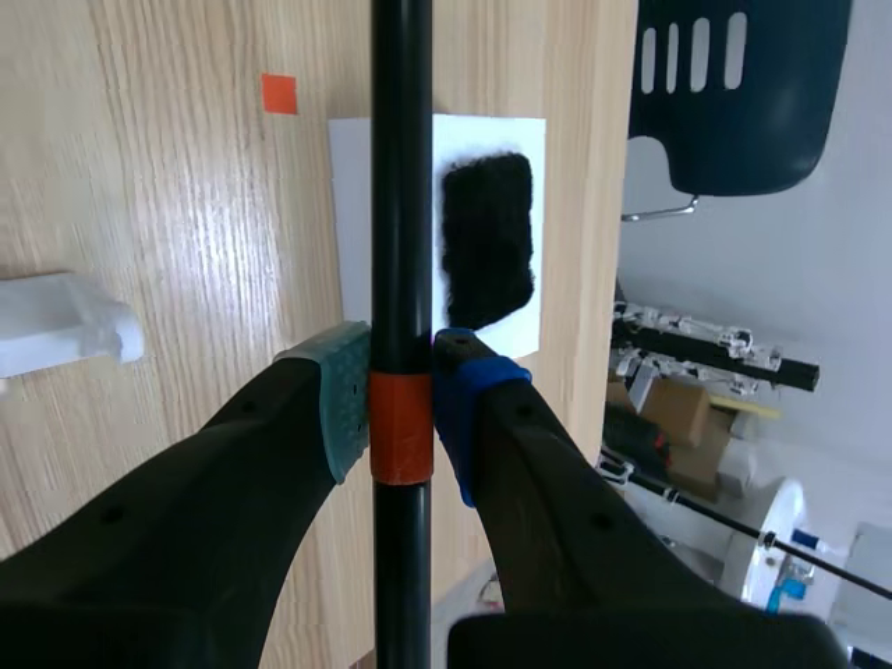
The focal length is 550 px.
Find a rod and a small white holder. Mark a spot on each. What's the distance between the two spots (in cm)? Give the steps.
Rod: at (400, 418), depth ≈ 11.5 cm
Small white holder: at (57, 319), depth ≈ 22.4 cm
Gap across the image ≈ 15.6 cm
Depth gap = 22.4 - 11.5 = 10.9 cm
Straight-line distance = √(gap across the image² + depth gap²) = √(15.6² + 10.9²) = 19.0 cm
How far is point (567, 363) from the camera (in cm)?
57.6
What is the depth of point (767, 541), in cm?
135.2
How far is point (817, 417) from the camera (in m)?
2.026
